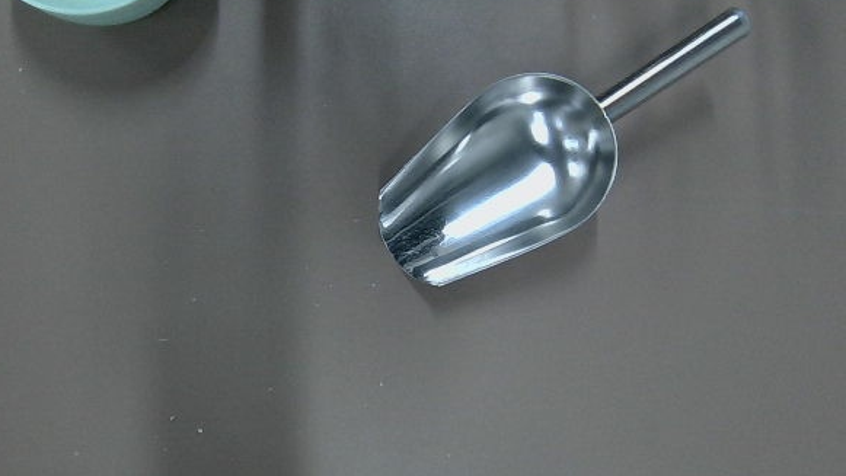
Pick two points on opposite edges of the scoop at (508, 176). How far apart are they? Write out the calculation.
True size: about 20.3 cm
Endpoints: (399, 264), (666, 51)
Apparent size = sqrt((666 - 399)^2 + (264 - 51)^2) = 342 px
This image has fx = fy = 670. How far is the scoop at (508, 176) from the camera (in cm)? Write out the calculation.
Depth = focal length * true size / apparent size = 670 * 20.3 / 342 = 39.8 cm
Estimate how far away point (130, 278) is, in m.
0.432
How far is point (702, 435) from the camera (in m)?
0.424
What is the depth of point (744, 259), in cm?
42.9
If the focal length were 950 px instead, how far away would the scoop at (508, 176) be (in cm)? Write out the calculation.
Depth = focal length * true size / apparent size = 950 * 20.3 / 342 = 56.4 cm
